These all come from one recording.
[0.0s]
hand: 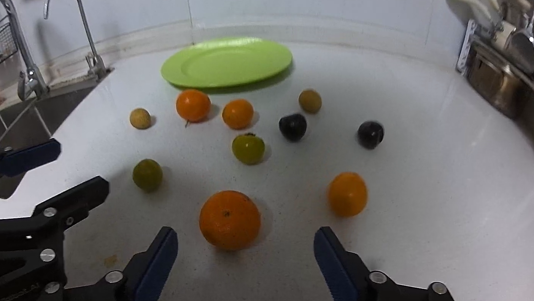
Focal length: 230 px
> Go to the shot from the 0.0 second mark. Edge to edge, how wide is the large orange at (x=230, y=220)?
roughly 4.1cm
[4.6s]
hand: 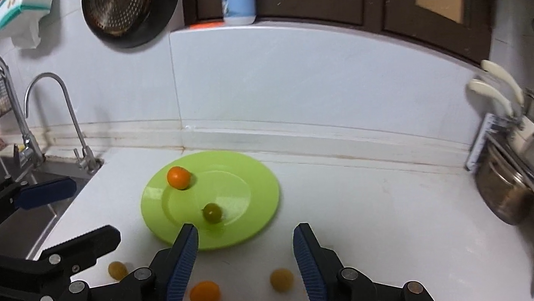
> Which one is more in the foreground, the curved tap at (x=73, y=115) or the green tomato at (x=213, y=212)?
The green tomato is nearer the lens.
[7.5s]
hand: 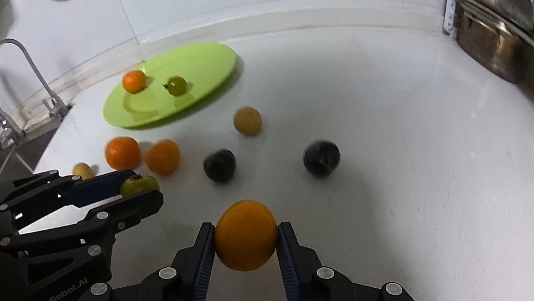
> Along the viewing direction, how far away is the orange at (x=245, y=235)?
It's about 10.1cm away.
